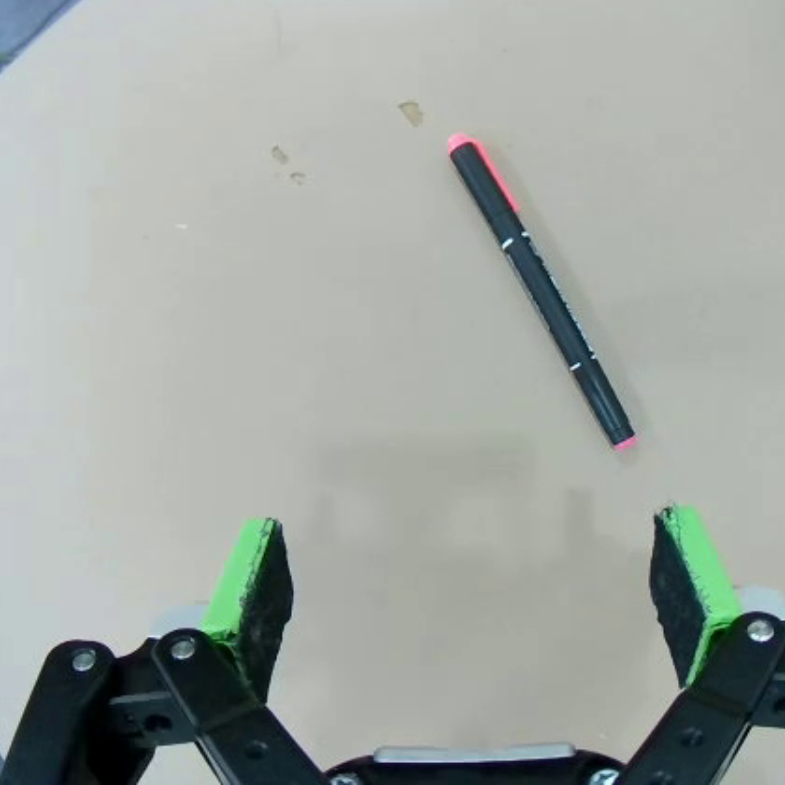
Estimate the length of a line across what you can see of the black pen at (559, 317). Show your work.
True size ≈ 13.6 cm
Edges: (457, 136), (630, 444)
Apparent size = √((630 - 457)² + (444 - 136)²) = 353 px
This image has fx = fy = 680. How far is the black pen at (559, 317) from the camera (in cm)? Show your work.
Depth = focal length × true size / apparent size = 680 × 13.6 / 353 = 26.2 cm
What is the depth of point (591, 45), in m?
0.26
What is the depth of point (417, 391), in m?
0.25
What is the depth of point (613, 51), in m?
0.26
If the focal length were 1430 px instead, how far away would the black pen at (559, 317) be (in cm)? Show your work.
Depth = focal length × true size / apparent size = 1430 × 13.6 / 353 = 55.1 cm
